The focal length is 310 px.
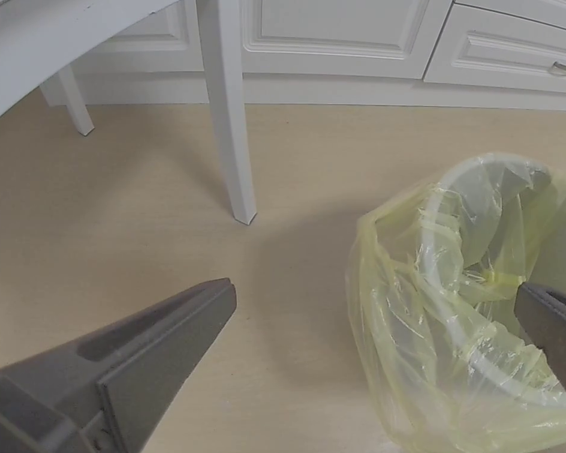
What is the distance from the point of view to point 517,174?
262mm

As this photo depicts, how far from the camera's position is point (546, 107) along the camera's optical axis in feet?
2.000

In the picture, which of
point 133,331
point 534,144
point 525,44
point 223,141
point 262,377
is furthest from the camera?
point 534,144

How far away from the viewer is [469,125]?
1.946ft

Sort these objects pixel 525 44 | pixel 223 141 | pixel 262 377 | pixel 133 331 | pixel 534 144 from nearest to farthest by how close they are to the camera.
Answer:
pixel 133 331 < pixel 223 141 < pixel 262 377 < pixel 525 44 < pixel 534 144

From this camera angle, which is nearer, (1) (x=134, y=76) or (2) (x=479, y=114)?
(1) (x=134, y=76)

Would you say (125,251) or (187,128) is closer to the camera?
(125,251)

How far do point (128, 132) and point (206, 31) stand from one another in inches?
16.37

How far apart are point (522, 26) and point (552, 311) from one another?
25.42 inches

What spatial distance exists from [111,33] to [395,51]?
50.3cm

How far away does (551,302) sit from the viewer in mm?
67

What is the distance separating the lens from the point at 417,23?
1.372ft

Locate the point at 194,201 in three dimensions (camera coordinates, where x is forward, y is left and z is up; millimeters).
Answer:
(501, 139, 35)

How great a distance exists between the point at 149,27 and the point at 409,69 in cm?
47.8

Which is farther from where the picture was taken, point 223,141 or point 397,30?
point 397,30

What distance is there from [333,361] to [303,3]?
0.509 metres

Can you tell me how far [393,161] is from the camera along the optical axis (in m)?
0.541

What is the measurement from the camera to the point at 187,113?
0.588m

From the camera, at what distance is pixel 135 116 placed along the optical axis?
581 millimetres

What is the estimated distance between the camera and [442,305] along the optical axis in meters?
0.182

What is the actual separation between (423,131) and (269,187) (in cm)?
34.4

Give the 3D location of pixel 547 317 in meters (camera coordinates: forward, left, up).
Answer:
(0.066, -0.067, -0.030)

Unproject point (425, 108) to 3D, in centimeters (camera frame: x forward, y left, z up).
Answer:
(61.4, -31.7, 25.8)
